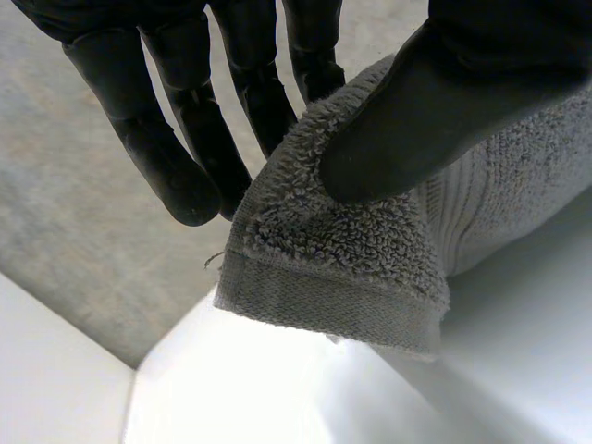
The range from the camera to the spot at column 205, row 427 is 0.409 m.
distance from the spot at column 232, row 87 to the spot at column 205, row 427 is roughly 0.569 m
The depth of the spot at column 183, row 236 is 0.706 m.
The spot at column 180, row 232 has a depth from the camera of 0.704 m.
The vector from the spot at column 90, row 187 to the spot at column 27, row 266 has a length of 0.176 m.
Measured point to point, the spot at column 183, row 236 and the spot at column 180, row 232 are 0.009 m apart.
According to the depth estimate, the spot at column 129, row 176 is 0.661 m from the camera.
